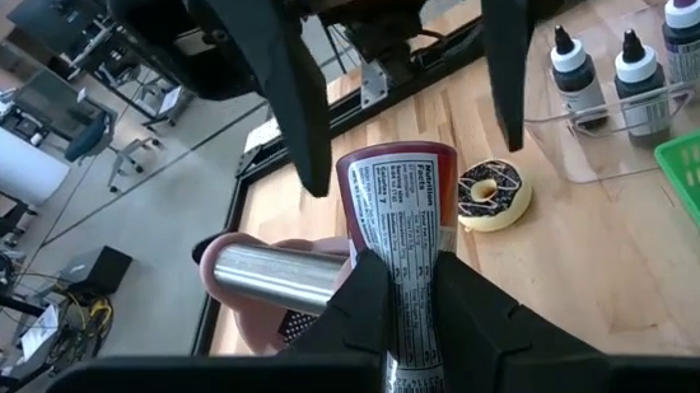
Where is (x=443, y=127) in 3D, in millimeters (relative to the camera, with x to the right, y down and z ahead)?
(129, -94, 557)

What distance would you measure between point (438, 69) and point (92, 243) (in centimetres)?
425.5

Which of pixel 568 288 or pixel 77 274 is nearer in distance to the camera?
pixel 568 288

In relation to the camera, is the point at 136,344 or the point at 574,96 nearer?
the point at 574,96

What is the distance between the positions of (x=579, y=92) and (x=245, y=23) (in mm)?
344

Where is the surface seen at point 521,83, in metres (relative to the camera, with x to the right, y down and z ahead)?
(0.045, -0.029, 0.104)

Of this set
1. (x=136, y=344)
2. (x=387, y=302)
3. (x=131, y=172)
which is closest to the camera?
(x=387, y=302)

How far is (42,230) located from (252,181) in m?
5.630

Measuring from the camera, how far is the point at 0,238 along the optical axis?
194.59 inches

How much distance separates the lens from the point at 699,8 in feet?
0.984

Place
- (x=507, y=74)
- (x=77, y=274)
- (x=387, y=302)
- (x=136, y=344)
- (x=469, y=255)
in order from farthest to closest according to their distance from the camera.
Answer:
(x=77, y=274) > (x=136, y=344) > (x=469, y=255) > (x=507, y=74) > (x=387, y=302)

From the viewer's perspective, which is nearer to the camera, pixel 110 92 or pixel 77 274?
pixel 77 274

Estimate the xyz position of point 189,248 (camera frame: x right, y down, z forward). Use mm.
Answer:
(-1053, 343, 2775)

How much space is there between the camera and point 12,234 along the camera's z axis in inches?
201.09

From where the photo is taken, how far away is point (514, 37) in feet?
0.353

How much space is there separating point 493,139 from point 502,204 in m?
0.123

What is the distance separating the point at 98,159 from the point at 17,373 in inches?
118.29

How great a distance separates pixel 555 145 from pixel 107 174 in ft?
17.565

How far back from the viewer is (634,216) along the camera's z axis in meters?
0.338

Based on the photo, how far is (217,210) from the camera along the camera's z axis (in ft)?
9.325

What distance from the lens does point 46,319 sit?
3.166 meters

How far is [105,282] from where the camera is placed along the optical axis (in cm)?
306.1

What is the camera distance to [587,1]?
0.519m
